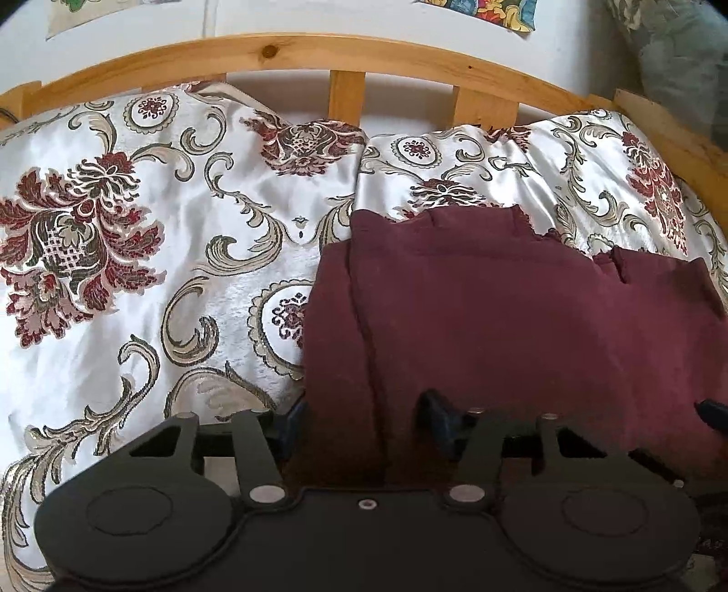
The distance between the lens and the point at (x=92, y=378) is 15.3 centimeters.
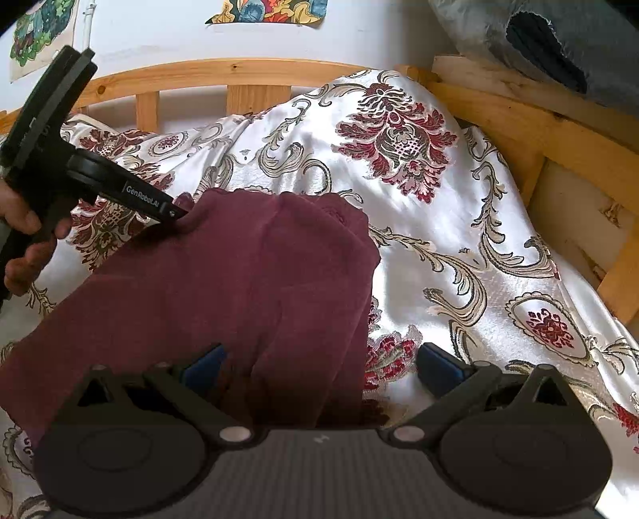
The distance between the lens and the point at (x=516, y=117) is 26.7 centimeters.
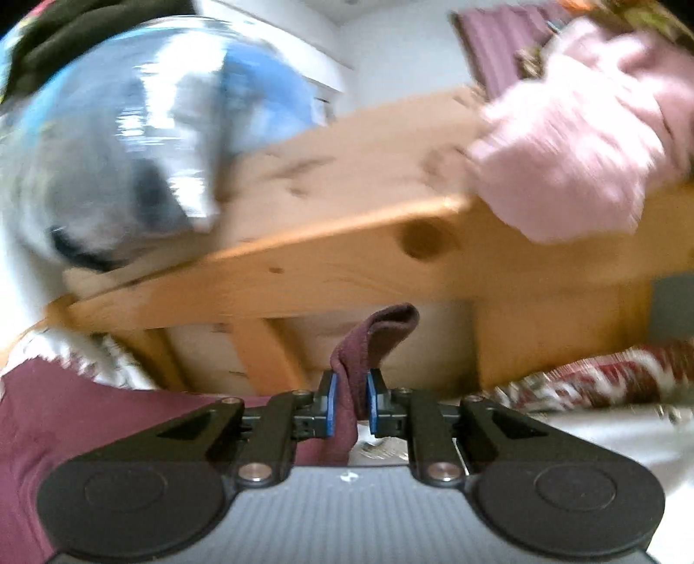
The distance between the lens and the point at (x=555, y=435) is 6.0 centimeters.
